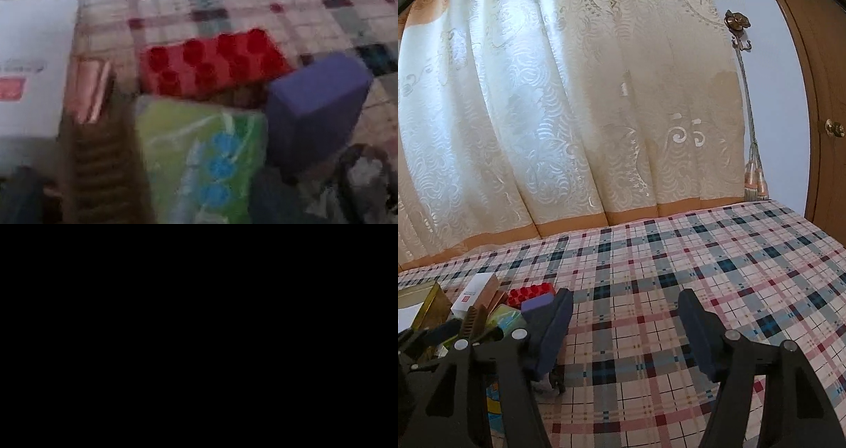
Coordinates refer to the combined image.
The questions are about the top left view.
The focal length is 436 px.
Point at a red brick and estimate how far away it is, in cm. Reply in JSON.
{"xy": [214, 60], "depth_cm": 18.9}
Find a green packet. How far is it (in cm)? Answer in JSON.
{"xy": [203, 185], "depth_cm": 13.5}
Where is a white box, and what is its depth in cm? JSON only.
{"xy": [18, 78], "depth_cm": 14.9}
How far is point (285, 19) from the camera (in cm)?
23.9
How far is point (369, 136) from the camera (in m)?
0.17
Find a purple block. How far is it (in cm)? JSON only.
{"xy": [317, 103], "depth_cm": 14.3}
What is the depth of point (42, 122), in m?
0.14
